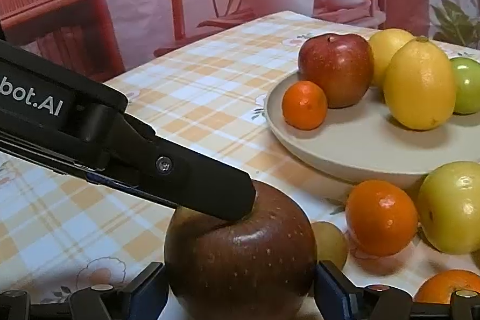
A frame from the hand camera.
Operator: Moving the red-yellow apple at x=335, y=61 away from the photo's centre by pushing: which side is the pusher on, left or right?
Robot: Left.
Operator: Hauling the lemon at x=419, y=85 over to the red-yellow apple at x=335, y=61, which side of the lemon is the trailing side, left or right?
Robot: Right.
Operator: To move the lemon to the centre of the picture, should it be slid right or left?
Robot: Left.
